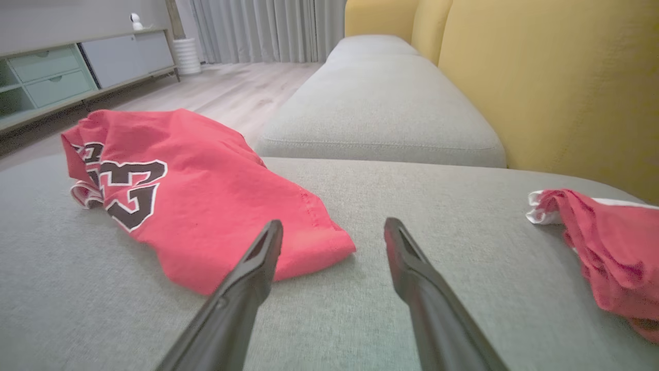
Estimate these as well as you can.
Work out how far point (x=595, y=129) is from the camera's viewpoint.
a. 0.23 m
b. 0.39 m
b.

Identify whichever of point (x=211, y=66) and point (x=468, y=268) lies farther from the camera.
a. point (x=211, y=66)
b. point (x=468, y=268)
a.

What's the camera depth reading for point (x=505, y=170)?
a. 0.37 m
b. 0.64 m
c. 0.12 m
d. 0.22 m
a.

Along the viewing direction, how far away is point (x=102, y=58)?
a. 0.23 m
b. 0.46 m
c. 1.80 m
d. 0.91 m
c.

From the camera's point of view, which is nearer: point (x=386, y=53) or point (x=266, y=21)?
a. point (x=266, y=21)
b. point (x=386, y=53)
b.

